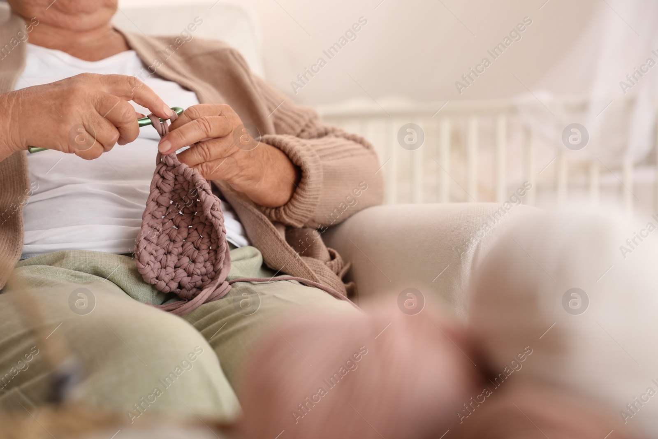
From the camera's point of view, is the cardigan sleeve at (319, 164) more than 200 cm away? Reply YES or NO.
NO
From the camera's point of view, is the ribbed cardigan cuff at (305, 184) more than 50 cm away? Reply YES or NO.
YES
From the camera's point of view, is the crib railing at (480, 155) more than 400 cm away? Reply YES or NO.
NO
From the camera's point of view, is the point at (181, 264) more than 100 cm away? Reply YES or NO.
NO
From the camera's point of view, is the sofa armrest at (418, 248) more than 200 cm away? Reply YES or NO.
NO
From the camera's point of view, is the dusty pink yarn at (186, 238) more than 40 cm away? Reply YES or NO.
YES
